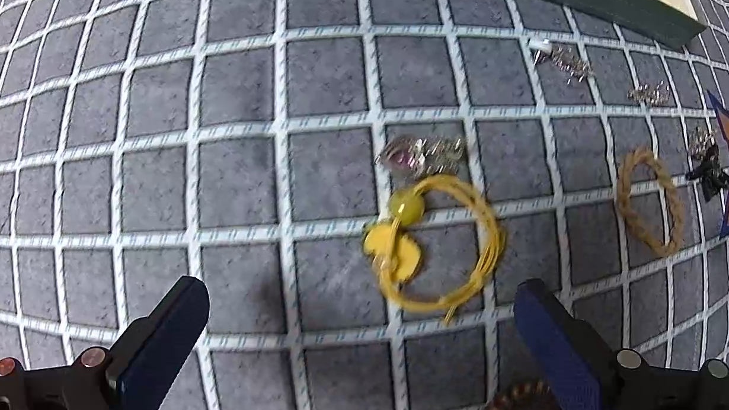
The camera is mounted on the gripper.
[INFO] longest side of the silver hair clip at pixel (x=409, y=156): 3 centimeters
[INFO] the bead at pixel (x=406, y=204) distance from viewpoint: 14 centimeters
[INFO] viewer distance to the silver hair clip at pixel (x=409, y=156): 15 centimeters
